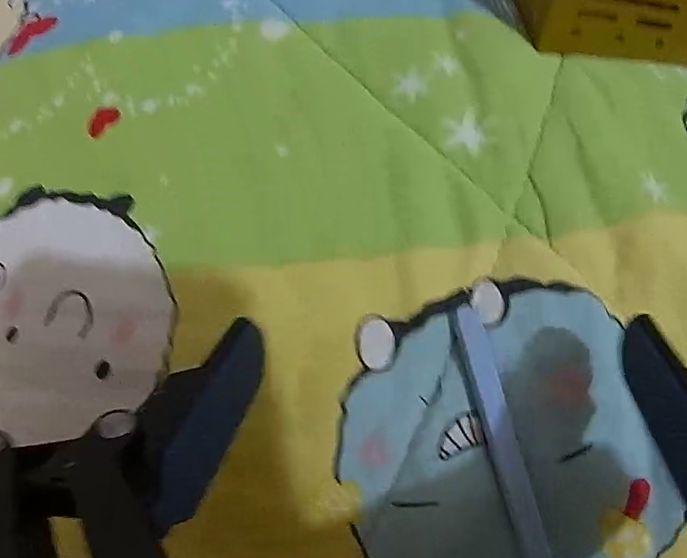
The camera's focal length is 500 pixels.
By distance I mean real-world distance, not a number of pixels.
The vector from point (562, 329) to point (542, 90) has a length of 9.9 centimeters.
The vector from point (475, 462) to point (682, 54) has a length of 20.6 centimeters.
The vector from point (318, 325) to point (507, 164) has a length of 8.2 centimeters.
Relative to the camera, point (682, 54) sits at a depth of 18.0 centimeters.
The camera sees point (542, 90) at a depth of 17.3 centimeters.
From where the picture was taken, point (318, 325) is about 13.7 centimeters away.
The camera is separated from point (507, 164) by 15.8 centimeters.
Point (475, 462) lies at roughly 11.8 centimeters from the camera.
